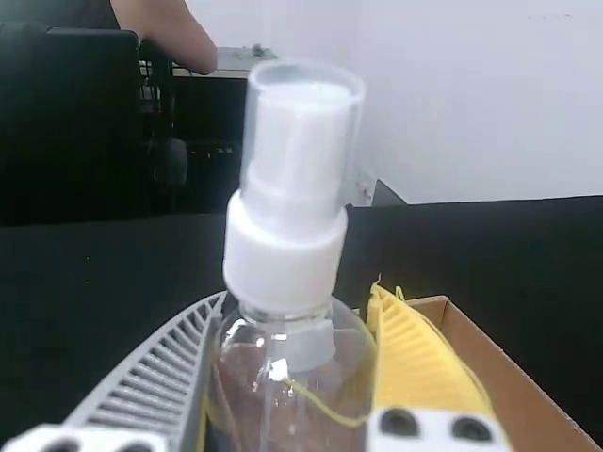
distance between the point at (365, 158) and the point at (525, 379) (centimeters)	151.6
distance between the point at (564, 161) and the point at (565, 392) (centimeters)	69.4
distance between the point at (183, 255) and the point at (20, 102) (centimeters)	34.7
